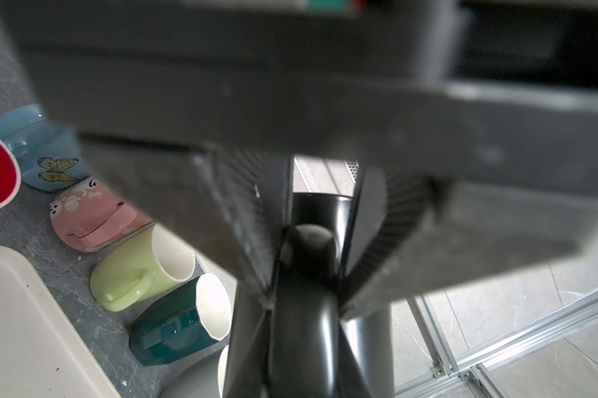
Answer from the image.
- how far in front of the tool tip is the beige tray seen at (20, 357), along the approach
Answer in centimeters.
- 7.7cm
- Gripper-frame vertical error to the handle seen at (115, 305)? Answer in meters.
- down by 0.172m
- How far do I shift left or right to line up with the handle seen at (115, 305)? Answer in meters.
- left by 0.218m
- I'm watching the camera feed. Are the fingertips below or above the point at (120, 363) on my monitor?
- above
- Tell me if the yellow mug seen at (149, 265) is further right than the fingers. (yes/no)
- no
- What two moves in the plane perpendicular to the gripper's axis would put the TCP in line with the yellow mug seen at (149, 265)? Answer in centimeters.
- left by 18.1cm, then down by 13.5cm
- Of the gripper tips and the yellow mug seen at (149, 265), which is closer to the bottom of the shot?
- the gripper tips
